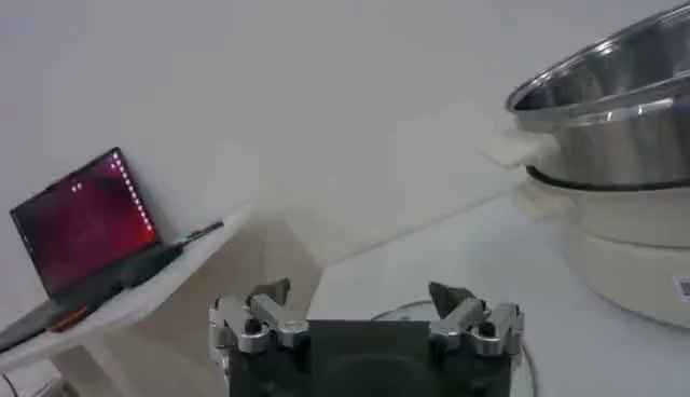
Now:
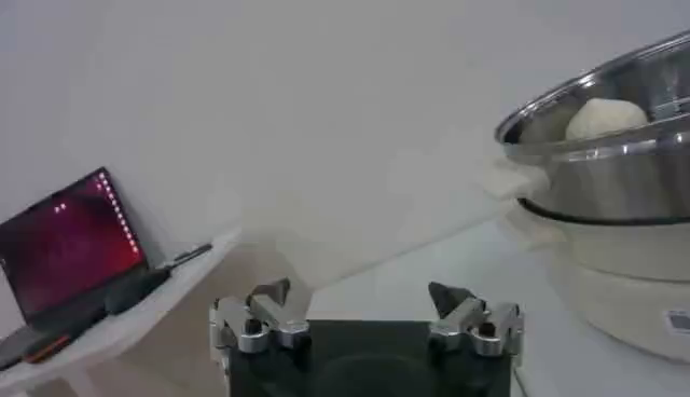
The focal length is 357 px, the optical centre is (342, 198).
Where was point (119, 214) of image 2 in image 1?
[132, 193]
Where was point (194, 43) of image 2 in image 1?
[202, 20]
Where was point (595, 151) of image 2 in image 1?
[608, 113]
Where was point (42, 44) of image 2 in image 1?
[53, 24]
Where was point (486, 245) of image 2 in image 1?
[496, 221]
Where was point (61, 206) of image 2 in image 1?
[78, 186]
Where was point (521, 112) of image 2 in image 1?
[533, 82]
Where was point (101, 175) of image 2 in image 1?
[115, 155]
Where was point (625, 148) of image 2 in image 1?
[640, 108]
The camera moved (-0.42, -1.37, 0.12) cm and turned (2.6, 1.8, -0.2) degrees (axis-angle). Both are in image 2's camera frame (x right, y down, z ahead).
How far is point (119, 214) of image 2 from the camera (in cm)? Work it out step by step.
Match in image 1: (132, 193)
Lens distortion: small
Without the rotation = (132, 193) rotated by (-2.6, -1.8, 0.2) degrees = (117, 208)
Parallax in y = 208 − 214 = -6 px, too small to triangulate
Estimated depth ≈ 82.9 cm
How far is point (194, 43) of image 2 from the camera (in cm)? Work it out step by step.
Match in image 1: (202, 20)
Lens distortion: small
Without the rotation = (202, 20) rotated by (-2.6, -1.8, 0.2) degrees = (193, 37)
Parallax in y = 37 − 43 = -6 px, too small to triangulate
Estimated depth ≈ 71.6 cm
